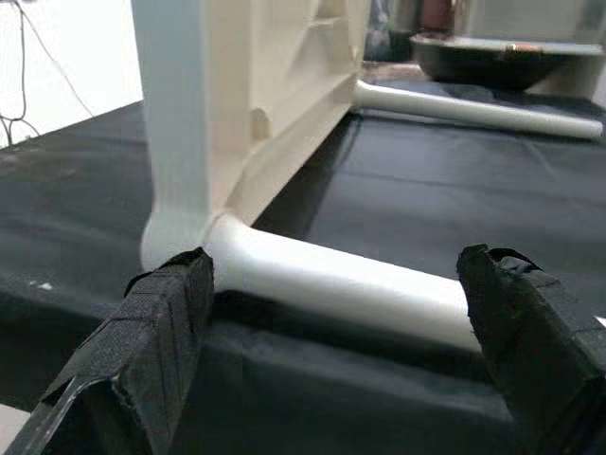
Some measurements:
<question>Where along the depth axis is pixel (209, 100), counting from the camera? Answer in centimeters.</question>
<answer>Roughly 14.9 cm</answer>
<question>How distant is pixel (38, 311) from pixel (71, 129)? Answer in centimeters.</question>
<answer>Roughly 34.5 cm</answer>
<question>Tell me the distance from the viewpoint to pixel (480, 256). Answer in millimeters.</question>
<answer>Roughly 91 mm</answer>
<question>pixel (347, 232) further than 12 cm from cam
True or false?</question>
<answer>True</answer>
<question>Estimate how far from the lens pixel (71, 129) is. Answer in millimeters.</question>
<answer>Roughly 475 mm</answer>
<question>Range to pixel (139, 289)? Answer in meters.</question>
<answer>Roughly 0.078 m</answer>
